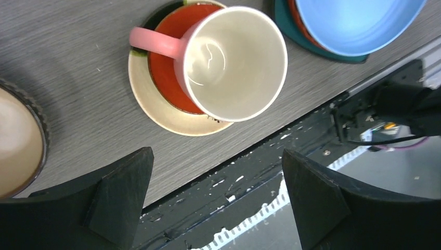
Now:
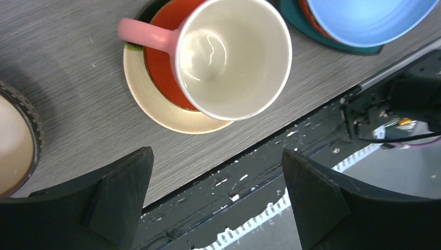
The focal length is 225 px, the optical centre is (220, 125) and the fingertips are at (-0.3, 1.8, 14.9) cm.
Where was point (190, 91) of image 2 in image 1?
[194, 93]
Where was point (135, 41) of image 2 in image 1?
[145, 48]
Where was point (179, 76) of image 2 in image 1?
[186, 79]
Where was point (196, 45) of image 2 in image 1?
[196, 52]
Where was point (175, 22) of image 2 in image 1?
[180, 30]
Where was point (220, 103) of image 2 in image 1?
[221, 105]
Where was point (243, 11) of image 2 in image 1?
[244, 23]
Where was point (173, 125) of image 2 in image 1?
[173, 127]
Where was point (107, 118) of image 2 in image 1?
[110, 120]
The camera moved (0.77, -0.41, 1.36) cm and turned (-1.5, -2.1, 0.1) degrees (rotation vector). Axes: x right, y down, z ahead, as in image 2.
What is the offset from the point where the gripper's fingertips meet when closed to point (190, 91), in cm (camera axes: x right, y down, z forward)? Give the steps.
In image 1: (194, 93)
Lens distortion: small
Corrected for the turn = (194, 93) rotated by (1.5, 2.1, -0.1) degrees = (202, 87)
Disparity in x = 202 - 190 = 12 px
Pixels from centre = 202 - 220 = -18 px
Depth = (focal length * move right - pixels from centre * move ahead) / disparity = (225 * 0.77 - (-18) * 1.36) / 12 = (173.25 - (-24.48)) / 12 = 197.73 / 12 = 16.5 cm
Right of the camera = (x - centre x) * depth / focal length = (190 - 220) * 16.5 / 225 = -2.2 cm
Down from the camera = (y - centre y) * depth / focal length = (91 - 125) * 16.5 / 225 = -2.5 cm
From the fingertips = (right, down, depth) - fingertips = (-2.2, -2.5, 16.5) - (-0.3, 1.8, 14.9) = (-1.9, -4.3, 1.6) cm
Between the fingers? no
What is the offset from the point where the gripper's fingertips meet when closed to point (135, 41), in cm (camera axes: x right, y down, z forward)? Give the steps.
In image 1: (145, 48)
Lens distortion: small
Corrected for the turn = (145, 48) rotated by (1.5, 2.1, -0.1) degrees = (153, 42)
Disparity in x = 153 - 135 = 18 px
Pixels from centre = 153 - 220 = -67 px
Depth = (focal length * move right - pixels from centre * move ahead) / disparity = (225 * 0.77 - (-67) * 1.36) / 18 = (173.25 - (-91.12)) / 18 = 264.37 / 18 = 14.7 cm
Right of the camera = (x - centre x) * depth / focal length = (135 - 220) * 14.7 / 225 = -5.6 cm
Down from the camera = (y - centre y) * depth / focal length = (41 - 125) * 14.7 / 225 = -5.5 cm
From the fingertips = (right, down, depth) - fingertips = (-5.6, -5.5, 14.7) - (-0.3, 1.8, 14.9) = (-5.3, -7.3, -0.2) cm
Between the fingers? no
